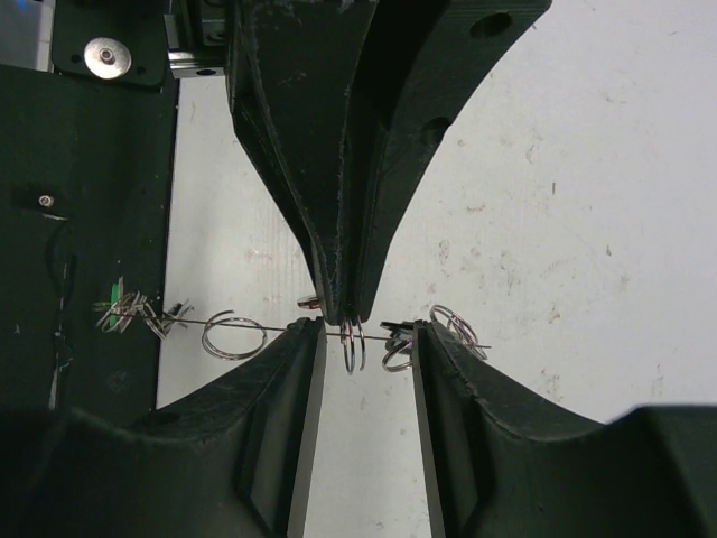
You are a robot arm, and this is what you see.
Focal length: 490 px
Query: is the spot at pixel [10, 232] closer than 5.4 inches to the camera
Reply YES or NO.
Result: NO
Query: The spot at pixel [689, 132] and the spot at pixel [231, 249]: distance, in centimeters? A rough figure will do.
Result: 52 centimeters
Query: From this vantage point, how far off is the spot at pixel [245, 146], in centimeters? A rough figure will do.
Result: 16 centimeters
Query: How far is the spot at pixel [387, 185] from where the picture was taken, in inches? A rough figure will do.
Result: 5 inches
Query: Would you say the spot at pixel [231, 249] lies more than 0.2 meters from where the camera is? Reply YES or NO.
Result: YES
